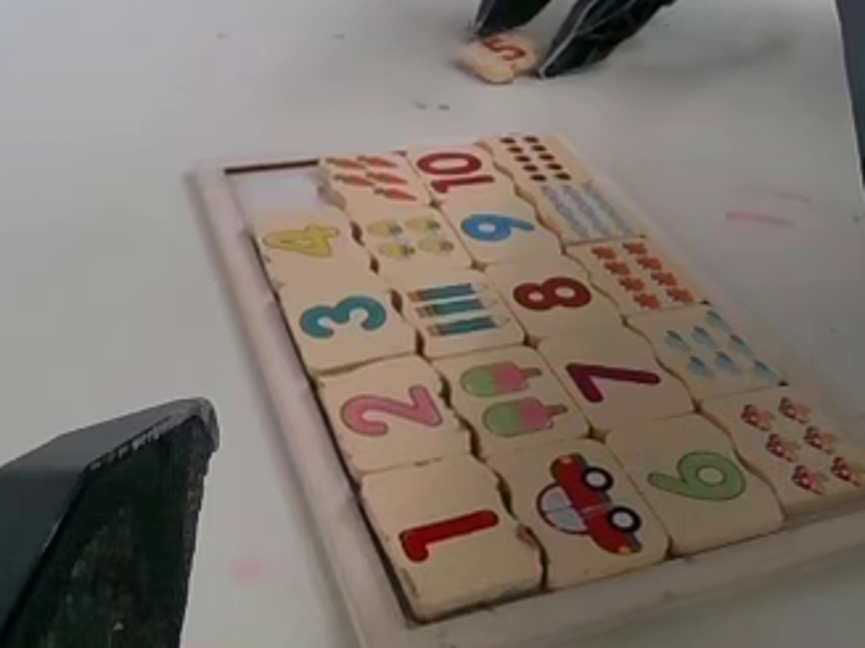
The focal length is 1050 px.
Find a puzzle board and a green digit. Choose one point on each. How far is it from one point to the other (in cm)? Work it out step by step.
Puzzle board: at (551, 440), depth ≈ 23.1 cm
Green digit: at (710, 480), depth ≈ 22.5 cm
Gap across the image ≈ 3.5 cm
Depth gap = 23.1 - 22.5 = 0.6 cm
Total distance = sqrt(gap across the image^2 + depth gap^2) = sqrt(3.5^2 + 0.6^2) = 3.6 cm
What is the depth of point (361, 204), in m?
0.312
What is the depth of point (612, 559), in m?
0.203
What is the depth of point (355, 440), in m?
0.223
